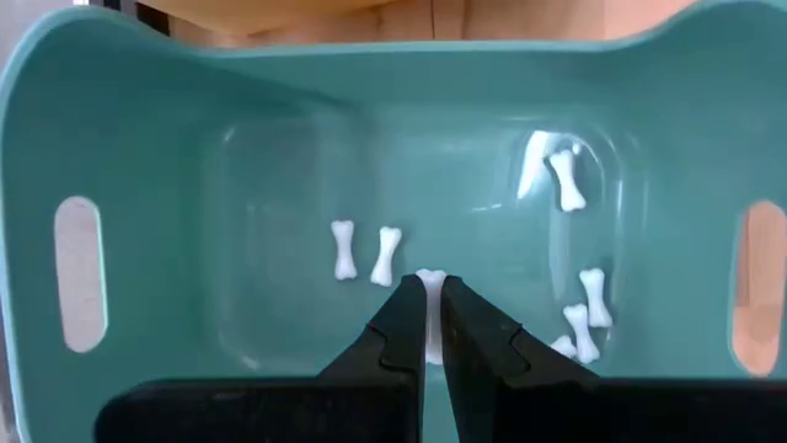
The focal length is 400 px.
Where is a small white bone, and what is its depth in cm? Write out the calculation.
Pixel: (381, 277)
Endpoints: (379, 285), (391, 228)
Size in the image = √((391 - 379)² + (285 - 228)²) = 58 px
Actual size ≈ 2.5 cm
Distance = focal length · actual size / size in the image = 400 · 2.5 / 58 = 17.2 cm
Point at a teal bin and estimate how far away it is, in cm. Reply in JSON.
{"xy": [225, 148], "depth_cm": 17.0}
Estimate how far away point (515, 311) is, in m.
0.17
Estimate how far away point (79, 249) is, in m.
0.12
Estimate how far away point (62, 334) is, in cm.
11.7
